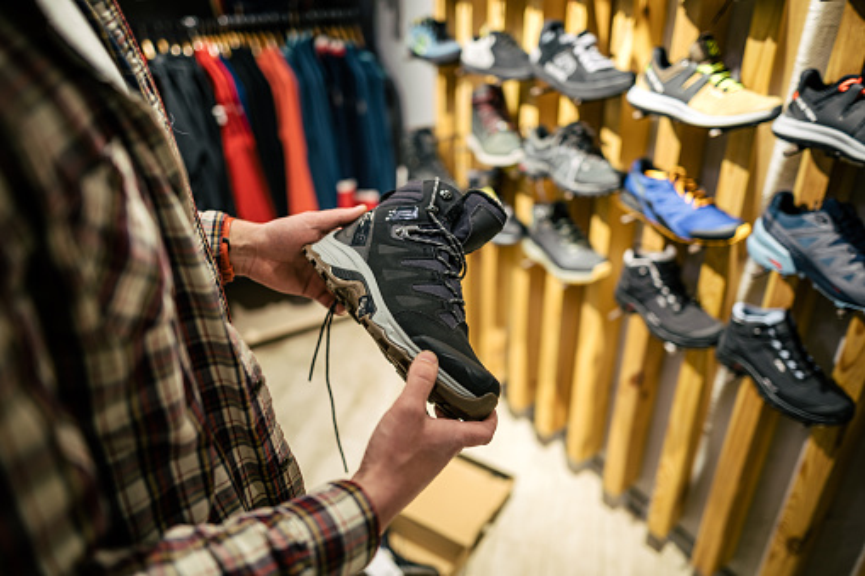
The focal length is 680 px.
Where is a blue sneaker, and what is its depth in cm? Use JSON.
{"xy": [677, 204], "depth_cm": 127.8}
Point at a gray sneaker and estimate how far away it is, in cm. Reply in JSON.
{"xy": [570, 160], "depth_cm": 145.6}
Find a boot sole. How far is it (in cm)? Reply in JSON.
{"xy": [386, 325], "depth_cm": 87.0}
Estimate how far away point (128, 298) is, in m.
0.573
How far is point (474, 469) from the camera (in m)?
1.755
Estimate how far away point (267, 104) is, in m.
2.081
